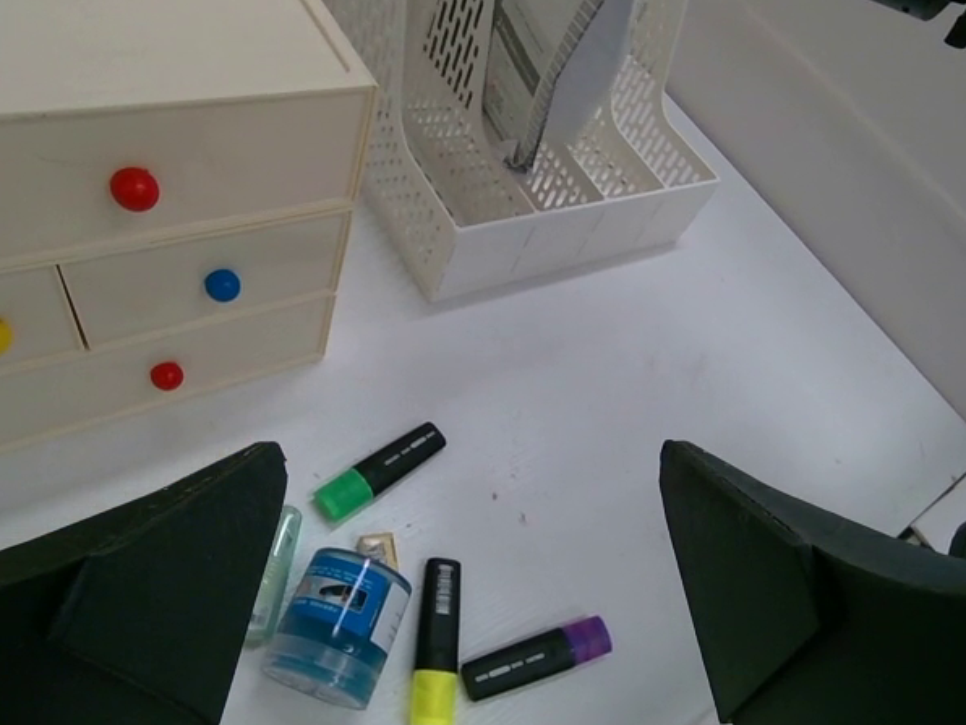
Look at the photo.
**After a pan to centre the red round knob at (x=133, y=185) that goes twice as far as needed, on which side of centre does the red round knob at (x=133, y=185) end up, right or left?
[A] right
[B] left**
[A]

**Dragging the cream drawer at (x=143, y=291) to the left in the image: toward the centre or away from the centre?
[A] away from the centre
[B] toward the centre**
[A]

